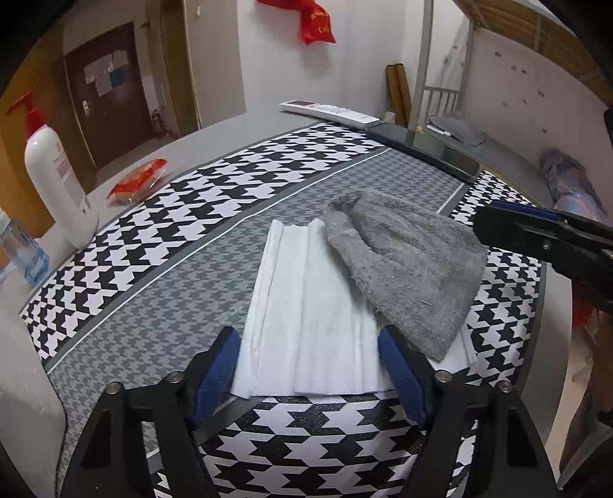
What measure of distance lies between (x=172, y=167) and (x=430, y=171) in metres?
0.33

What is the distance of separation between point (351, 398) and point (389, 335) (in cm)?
3.8

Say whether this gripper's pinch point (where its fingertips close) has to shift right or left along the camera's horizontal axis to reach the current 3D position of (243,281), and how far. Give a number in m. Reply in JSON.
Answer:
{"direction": "left", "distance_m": 0.041}

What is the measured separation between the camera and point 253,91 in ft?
3.20

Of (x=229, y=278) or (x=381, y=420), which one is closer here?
(x=381, y=420)

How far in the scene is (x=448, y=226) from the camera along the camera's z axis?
0.405 feet

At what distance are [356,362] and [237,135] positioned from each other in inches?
13.43

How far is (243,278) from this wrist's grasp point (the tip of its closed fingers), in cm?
5.3

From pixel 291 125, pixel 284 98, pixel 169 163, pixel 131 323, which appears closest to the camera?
pixel 131 323

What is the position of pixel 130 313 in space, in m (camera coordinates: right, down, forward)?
(-0.126, 0.033, 0.130)

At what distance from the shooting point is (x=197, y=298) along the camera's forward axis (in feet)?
0.46

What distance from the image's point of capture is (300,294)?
0.14 m

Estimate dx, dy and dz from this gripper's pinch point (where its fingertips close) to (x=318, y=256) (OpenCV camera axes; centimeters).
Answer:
(0.7, -4.2, 2.1)

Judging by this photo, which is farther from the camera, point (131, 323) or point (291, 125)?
point (291, 125)

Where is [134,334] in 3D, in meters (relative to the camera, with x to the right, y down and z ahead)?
(-0.116, 0.045, 0.121)

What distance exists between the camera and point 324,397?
0.342 ft

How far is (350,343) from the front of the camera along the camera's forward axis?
0.12m

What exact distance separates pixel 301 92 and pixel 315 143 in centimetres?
125.5

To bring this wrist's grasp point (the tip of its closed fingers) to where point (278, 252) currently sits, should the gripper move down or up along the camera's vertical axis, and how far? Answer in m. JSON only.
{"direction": "up", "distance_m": 0.044}

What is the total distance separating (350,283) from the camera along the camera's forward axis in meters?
0.14

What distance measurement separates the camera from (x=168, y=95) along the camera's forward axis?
177.8 centimetres

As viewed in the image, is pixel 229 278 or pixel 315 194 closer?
pixel 229 278

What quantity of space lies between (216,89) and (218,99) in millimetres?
72

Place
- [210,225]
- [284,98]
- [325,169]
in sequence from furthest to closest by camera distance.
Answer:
1. [284,98]
2. [325,169]
3. [210,225]

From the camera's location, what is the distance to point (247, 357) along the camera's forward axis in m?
0.11

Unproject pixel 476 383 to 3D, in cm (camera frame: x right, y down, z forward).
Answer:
(10.0, 6.9, 10.0)

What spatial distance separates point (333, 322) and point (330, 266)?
0.123ft
